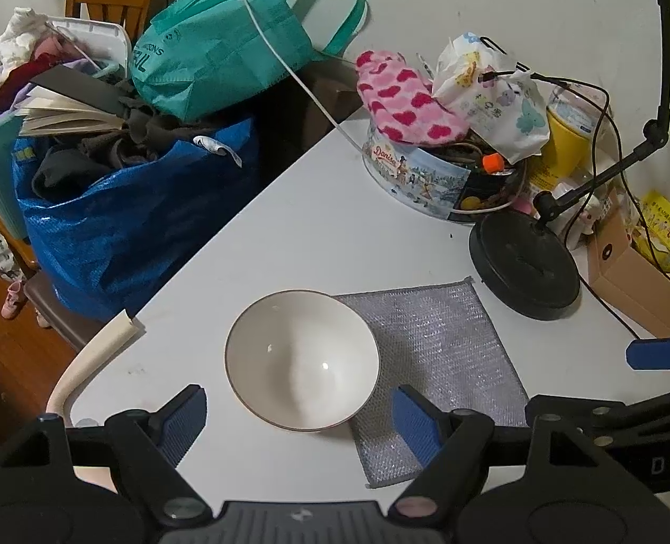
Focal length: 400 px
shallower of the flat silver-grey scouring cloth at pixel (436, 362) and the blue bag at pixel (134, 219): the flat silver-grey scouring cloth
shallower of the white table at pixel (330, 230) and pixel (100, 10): the white table at pixel (330, 230)
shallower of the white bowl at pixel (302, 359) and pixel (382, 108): the white bowl at pixel (302, 359)
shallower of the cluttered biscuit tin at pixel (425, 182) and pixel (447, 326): pixel (447, 326)
